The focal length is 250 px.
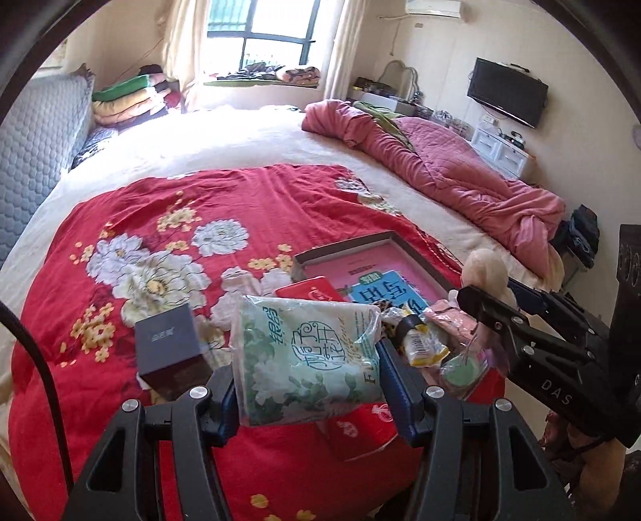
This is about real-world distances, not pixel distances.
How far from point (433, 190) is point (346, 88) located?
2.649 meters

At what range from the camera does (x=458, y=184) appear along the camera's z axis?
689 millimetres

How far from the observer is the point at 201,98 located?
68.18 inches

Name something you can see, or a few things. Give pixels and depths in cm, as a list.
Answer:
- tray (345, 245): 41.3 cm
- red quilt (160, 209): 43.8 cm
- blue booklet (385, 293): 38.2 cm
- bear (487, 269): 13.0 cm
- pink blanket (441, 168): 71.8 cm
- tissue pack (307, 361): 9.0 cm

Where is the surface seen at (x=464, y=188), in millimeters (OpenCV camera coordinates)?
(493, -312, 684)

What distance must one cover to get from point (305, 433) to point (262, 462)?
0.187ft

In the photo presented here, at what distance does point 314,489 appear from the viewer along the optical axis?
18.0 centimetres

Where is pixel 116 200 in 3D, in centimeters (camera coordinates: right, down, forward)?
(-48.7, -19.3, 42.3)

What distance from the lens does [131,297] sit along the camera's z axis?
11.42 inches

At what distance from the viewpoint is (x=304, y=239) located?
0.448 meters

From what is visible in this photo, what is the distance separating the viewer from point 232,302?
31.7 cm

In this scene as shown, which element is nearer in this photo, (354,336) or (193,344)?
(354,336)

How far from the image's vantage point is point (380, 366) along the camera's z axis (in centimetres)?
10.0

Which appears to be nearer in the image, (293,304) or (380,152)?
(293,304)

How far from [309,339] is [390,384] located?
38 mm

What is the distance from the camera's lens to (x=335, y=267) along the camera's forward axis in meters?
0.397

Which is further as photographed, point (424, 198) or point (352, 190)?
point (424, 198)

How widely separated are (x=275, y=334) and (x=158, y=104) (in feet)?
6.489
